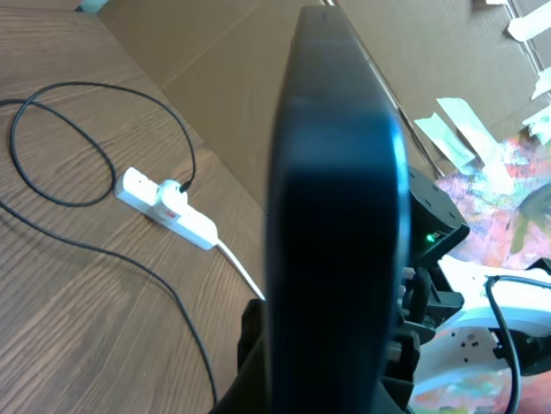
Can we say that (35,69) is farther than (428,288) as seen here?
Yes

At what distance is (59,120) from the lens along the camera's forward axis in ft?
1.93

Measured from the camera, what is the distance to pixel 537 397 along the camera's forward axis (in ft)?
4.18

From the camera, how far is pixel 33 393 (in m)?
0.36

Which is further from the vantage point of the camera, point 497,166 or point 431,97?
point 497,166

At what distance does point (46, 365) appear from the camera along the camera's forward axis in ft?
1.25

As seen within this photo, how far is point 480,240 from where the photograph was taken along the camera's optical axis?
102.8 cm

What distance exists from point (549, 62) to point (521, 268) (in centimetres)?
57.0

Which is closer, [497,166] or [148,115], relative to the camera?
[148,115]

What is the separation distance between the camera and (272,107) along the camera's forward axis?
0.91 metres

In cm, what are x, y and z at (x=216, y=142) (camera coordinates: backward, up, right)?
(-97.1, 16.7, -15.2)

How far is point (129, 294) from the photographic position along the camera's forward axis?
511 mm

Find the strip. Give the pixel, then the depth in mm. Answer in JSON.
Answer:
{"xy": [196, 227], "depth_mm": 682}

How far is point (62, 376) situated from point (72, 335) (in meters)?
0.04

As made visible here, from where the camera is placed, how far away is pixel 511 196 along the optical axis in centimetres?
96.0

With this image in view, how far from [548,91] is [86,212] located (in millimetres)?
988

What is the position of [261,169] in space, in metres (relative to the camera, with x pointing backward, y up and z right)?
(-0.988, 0.098, -0.037)

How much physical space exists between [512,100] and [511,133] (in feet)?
0.27
